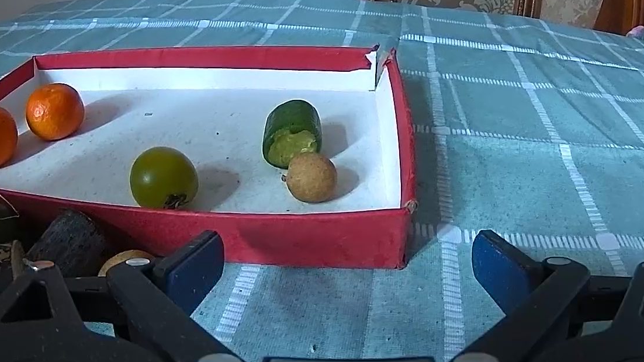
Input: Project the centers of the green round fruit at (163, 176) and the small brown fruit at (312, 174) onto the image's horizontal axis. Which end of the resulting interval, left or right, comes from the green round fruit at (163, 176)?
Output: left
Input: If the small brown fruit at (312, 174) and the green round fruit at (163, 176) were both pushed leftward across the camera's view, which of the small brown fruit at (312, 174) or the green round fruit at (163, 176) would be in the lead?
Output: the green round fruit
